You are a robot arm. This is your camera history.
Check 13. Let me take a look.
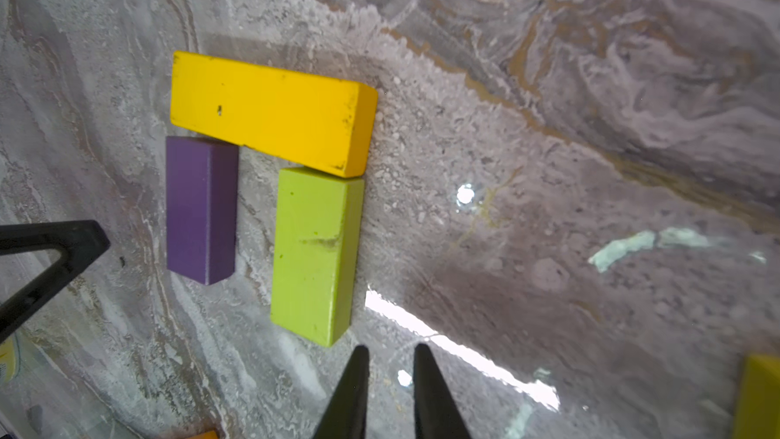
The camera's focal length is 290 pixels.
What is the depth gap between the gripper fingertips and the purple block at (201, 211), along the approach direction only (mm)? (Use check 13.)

50 mm

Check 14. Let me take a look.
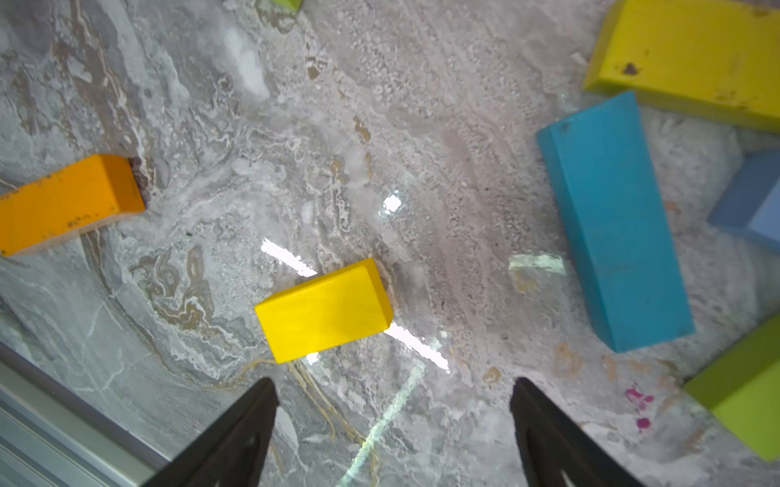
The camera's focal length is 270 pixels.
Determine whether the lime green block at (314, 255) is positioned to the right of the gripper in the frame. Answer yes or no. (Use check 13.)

no

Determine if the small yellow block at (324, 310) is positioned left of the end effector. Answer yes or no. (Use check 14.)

yes

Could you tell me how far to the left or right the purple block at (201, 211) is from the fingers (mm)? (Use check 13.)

83 mm to the left

